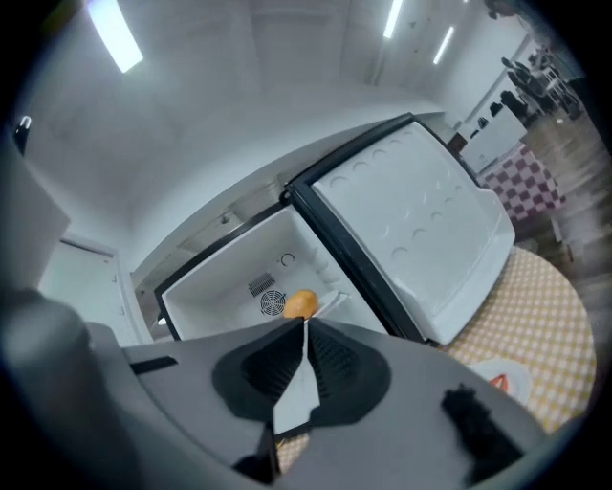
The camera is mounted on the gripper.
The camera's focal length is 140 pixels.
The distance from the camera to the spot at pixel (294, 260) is 51 cm.
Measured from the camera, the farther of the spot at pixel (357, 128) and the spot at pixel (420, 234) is the spot at pixel (357, 128).
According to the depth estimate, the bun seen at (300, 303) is 33 cm from the camera.
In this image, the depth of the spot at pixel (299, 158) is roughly 154 cm.
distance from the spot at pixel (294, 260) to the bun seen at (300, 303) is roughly 20 cm
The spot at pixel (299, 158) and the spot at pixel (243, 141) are 73 cm apart.
